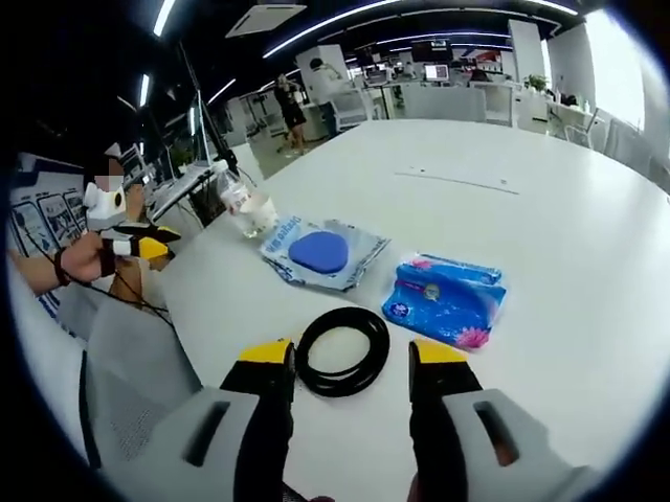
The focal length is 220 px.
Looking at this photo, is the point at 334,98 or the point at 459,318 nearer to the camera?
the point at 459,318

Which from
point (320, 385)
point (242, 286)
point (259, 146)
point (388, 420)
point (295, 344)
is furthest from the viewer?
point (259, 146)

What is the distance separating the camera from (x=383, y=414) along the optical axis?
0.525 ft

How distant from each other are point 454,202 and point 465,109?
0.844 meters

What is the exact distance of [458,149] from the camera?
544 millimetres

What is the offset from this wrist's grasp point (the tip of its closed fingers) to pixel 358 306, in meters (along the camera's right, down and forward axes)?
(0.006, 0.020, 0.135)

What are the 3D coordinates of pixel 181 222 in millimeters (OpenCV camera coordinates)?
(-1270, -177, 1374)

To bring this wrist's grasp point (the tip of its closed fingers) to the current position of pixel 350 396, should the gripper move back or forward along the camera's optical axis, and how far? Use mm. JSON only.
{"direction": "forward", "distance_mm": 54}

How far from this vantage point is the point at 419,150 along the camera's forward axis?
0.587 meters

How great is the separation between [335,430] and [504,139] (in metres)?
0.880

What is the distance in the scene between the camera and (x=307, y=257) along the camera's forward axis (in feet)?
1.113

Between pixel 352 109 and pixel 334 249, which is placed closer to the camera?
pixel 334 249

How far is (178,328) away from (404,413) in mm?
390

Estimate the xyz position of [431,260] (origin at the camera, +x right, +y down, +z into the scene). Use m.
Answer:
(0.118, 0.022, 0.284)

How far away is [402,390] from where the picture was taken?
174 millimetres

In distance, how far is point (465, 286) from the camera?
214mm

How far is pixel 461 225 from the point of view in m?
0.319

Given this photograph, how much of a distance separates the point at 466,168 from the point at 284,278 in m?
0.464

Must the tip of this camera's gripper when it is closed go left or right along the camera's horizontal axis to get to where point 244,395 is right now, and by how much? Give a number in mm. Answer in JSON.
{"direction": "left", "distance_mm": 44}

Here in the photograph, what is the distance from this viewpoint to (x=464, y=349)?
0.607 feet

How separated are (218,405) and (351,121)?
3.179 meters

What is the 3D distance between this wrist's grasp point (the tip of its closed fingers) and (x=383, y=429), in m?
0.119

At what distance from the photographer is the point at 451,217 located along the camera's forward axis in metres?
0.338

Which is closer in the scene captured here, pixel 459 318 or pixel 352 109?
pixel 459 318

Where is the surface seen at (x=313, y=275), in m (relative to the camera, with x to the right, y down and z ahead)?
(-0.045, 0.044, 0.316)

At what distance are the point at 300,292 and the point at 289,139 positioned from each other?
4.541 metres

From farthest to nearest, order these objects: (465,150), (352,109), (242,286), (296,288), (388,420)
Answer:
(352,109) → (465,150) → (242,286) → (296,288) → (388,420)
